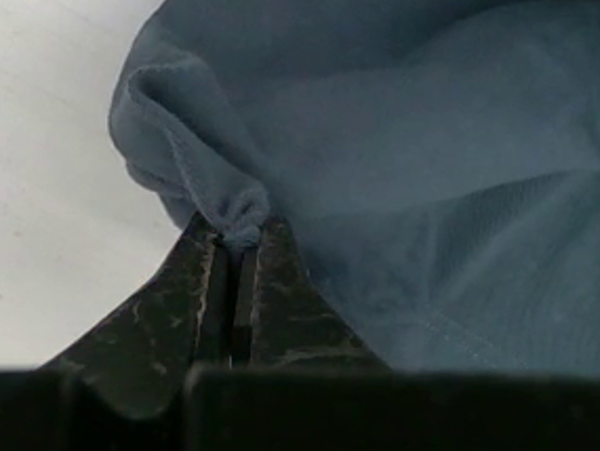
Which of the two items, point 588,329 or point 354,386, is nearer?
point 354,386

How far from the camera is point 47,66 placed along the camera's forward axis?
10.91 inches

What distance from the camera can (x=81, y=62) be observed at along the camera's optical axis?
27.4 cm

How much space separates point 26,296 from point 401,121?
0.178 m

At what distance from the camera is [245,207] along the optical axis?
0.517 ft

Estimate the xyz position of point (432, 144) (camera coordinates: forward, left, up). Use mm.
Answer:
(219, -35, 22)

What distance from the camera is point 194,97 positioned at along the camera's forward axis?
175 millimetres

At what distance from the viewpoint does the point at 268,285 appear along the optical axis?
10.7 cm

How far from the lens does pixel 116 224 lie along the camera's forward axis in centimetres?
30.1

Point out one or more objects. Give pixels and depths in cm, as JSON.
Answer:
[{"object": "slate blue t-shirt", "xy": [504, 133], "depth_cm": 22.1}]

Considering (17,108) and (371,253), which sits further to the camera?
(17,108)

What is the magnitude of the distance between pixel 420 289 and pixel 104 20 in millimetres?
136

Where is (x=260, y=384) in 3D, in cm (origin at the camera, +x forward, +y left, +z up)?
(3.6, 0.2, -0.7)

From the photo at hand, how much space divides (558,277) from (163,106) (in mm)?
153

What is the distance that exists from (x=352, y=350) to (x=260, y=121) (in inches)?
5.06

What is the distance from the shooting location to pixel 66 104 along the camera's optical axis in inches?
11.11

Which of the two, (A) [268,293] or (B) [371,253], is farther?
(B) [371,253]

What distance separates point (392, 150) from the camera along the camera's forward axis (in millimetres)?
217
